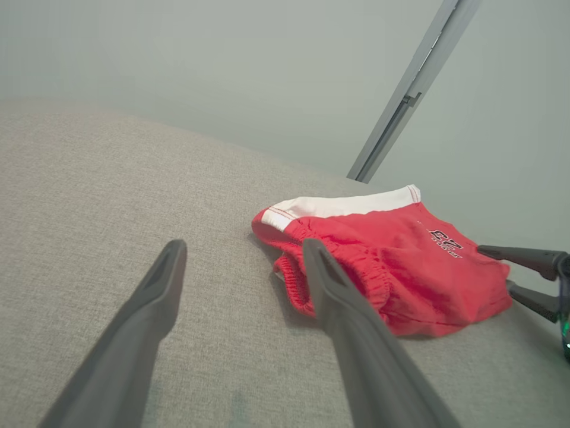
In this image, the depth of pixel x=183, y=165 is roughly thirty-two centimetres.
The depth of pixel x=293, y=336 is nineteen centimetres.
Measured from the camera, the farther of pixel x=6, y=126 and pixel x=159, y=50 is pixel x=159, y=50.
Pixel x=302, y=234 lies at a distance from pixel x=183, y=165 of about seventeen centimetres.
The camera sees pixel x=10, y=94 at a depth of fifty-eight centimetres.
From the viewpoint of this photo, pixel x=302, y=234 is twenty-two centimetres away.
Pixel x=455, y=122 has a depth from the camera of seventy-six centimetres.
